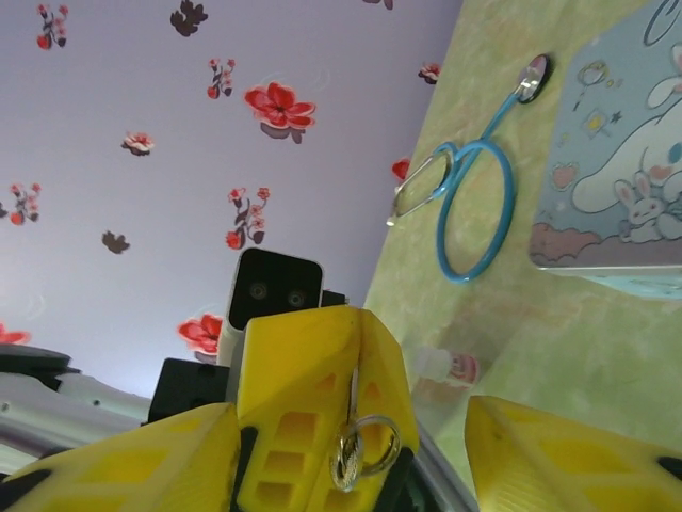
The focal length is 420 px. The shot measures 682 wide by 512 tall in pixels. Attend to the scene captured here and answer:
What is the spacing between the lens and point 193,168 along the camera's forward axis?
671 mm

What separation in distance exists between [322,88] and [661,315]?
606mm

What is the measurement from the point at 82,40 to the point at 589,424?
779mm

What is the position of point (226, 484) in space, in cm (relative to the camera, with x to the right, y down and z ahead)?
(-2.3, 4.5, 8.1)

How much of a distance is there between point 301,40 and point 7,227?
1.788 ft

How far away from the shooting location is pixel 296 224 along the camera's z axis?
2.347 ft

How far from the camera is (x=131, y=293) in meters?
0.677

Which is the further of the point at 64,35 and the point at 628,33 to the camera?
the point at 64,35

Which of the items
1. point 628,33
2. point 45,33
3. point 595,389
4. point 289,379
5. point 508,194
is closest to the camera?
point 289,379

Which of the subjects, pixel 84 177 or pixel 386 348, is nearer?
pixel 386 348

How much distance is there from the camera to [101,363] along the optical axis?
0.680 m

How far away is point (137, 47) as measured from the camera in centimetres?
63.2

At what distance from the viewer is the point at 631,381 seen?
0.226 m

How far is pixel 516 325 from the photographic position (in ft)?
1.070

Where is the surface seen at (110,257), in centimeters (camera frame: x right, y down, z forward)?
(-37.6, 0.1, 66.3)

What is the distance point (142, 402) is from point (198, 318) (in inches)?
12.86

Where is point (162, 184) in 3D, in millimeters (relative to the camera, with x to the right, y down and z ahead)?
(-292, -117, 664)

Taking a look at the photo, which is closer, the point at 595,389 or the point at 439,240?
the point at 595,389

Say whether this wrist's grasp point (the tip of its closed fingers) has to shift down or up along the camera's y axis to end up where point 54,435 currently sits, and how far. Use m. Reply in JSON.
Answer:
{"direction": "down", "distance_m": 0.090}

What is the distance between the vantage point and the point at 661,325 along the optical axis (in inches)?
8.64

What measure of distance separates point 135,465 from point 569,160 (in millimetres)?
225

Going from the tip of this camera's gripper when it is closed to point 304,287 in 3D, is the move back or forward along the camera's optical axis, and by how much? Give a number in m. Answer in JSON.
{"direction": "forward", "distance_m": 0.109}

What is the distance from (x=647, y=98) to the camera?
17.8 centimetres

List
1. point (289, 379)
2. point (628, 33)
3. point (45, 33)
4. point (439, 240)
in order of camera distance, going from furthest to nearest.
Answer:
point (45, 33), point (439, 240), point (628, 33), point (289, 379)

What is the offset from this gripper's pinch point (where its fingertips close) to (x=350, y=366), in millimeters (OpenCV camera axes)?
(0, -11, 4)

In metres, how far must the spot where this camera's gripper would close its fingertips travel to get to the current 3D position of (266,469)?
0.028

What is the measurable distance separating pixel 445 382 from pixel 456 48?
0.501 meters
